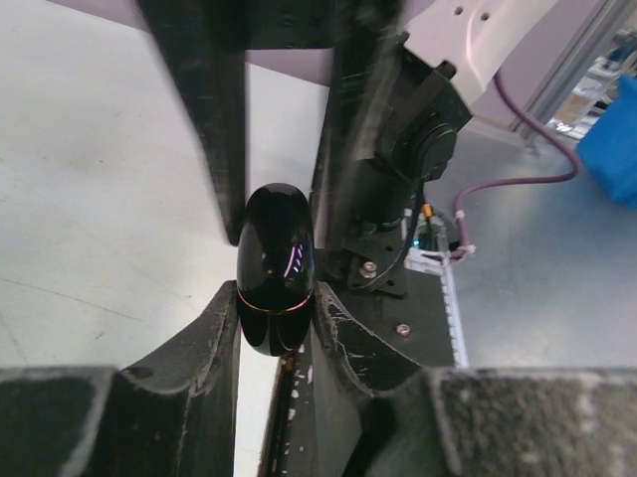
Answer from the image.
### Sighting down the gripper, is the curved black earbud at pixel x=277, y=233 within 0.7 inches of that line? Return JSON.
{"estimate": false}

